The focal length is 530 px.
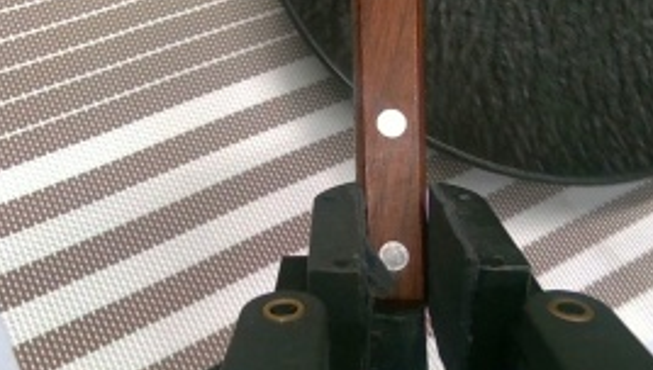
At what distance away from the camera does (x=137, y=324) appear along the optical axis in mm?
160

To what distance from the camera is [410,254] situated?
101mm

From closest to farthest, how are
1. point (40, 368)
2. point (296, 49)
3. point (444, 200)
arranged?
point (444, 200), point (40, 368), point (296, 49)

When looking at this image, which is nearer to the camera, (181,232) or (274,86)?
(181,232)

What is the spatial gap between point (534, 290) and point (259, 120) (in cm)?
13.4

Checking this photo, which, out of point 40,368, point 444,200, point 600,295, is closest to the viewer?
point 444,200

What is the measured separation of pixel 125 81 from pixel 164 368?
10.3 centimetres

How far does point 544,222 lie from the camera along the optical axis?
18.9 centimetres

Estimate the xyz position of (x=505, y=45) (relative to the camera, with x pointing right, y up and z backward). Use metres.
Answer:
(0.071, 0.055, -0.210)

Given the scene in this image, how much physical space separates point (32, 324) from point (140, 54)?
0.101 metres

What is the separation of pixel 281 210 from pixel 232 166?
0.92 inches

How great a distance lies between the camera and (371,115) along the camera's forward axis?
0.107 m

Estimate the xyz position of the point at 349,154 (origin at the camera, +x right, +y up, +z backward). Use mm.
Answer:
(8, 11, -192)

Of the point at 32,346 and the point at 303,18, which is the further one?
the point at 303,18

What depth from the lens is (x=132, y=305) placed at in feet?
0.532

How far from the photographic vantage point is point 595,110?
7.73 inches

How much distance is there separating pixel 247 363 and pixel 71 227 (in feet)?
0.427

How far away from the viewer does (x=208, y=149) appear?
186 mm

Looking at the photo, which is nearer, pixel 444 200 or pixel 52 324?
pixel 444 200

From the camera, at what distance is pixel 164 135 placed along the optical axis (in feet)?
0.613

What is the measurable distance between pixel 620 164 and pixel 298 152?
11.1 cm

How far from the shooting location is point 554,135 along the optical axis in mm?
186

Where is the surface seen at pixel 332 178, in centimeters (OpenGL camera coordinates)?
(0.2, 0.2, -18.7)
